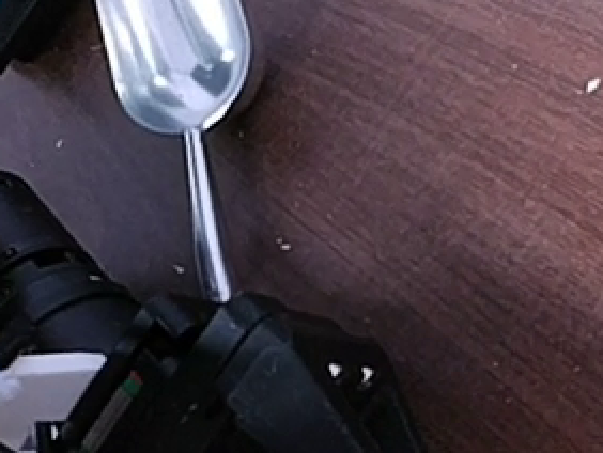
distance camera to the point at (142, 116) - 26.3cm.
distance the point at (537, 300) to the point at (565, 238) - 1.9cm.
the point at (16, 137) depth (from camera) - 37.7cm.
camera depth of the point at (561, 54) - 21.4cm.
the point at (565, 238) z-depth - 19.3cm.
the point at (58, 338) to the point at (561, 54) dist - 17.1cm.
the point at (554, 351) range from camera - 18.4cm.
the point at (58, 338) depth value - 18.6cm.
